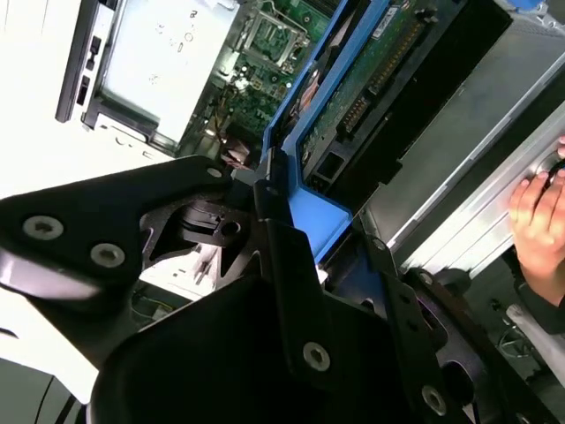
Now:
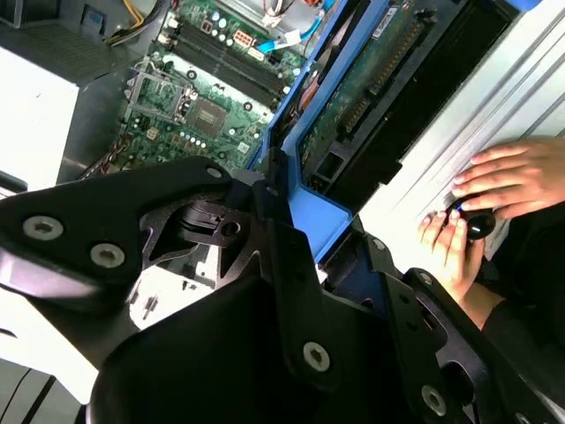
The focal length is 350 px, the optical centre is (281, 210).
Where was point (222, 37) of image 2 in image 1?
out of view
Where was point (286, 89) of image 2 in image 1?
hidden
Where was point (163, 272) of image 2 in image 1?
hidden
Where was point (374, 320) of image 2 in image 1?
on the gripper
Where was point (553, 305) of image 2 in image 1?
out of view
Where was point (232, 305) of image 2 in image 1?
on the gripper
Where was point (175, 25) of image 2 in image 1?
out of view
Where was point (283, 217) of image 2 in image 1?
on the gripper
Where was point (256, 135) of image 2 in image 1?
hidden
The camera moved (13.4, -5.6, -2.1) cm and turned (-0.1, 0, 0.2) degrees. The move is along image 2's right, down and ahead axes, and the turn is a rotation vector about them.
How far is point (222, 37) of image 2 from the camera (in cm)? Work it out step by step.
Match in image 1: out of view, so can't triangulate
Estimated depth ≈ 37.8 cm
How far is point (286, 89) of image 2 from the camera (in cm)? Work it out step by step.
Match in image 1: hidden, so can't triangulate
Estimated depth ≈ 40.0 cm
